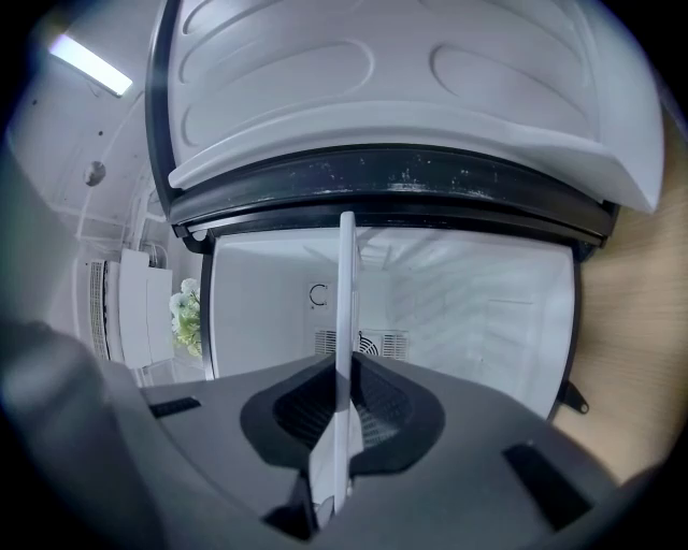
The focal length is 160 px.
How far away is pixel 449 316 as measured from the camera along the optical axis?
221mm

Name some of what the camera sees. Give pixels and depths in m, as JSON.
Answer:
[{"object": "shelf", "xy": [345, 356], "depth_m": 0.100}]

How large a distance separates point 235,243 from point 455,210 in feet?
0.767

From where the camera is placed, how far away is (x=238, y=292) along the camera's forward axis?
0.199m

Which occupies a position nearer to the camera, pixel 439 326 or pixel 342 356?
pixel 342 356

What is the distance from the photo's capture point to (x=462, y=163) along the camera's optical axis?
0.319ft

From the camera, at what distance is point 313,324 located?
25.5 centimetres

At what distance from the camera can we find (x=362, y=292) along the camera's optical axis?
0.250 meters

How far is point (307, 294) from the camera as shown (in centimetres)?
25.7

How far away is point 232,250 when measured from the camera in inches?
7.46

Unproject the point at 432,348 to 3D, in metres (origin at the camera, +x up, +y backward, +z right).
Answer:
(-0.118, -0.227, 0.137)

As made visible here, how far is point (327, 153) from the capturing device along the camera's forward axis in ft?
0.373

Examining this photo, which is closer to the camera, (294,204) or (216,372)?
(294,204)

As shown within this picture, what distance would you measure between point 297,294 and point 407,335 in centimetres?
18.7

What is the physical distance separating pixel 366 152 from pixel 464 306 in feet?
0.793

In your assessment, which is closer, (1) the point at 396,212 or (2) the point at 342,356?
(2) the point at 342,356

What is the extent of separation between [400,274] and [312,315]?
0.154 meters

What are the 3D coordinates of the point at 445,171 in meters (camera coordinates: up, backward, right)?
(0.079, -0.101, 0.076)
